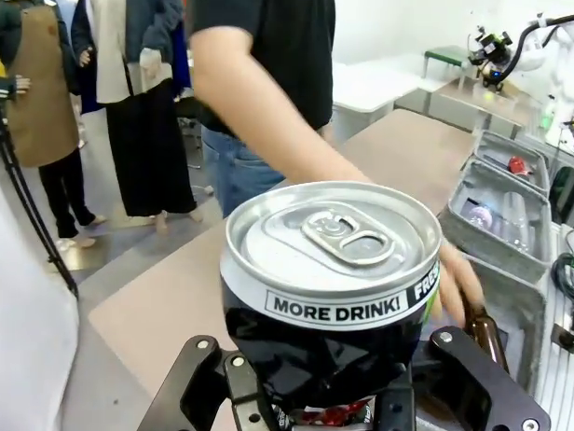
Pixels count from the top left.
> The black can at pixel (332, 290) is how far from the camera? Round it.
The black can at pixel (332, 290) sits about 8 centimeters away.
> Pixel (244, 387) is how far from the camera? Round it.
Pixel (244, 387) sits about 9 centimeters away.
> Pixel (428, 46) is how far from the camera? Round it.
Pixel (428, 46) sits about 304 centimeters away.
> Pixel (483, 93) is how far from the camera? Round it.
Pixel (483, 93) sits about 174 centimeters away.
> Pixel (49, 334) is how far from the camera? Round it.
Pixel (49, 334) sits about 103 centimeters away.
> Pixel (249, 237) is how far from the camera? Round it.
Pixel (249, 237) sits about 10 centimeters away.
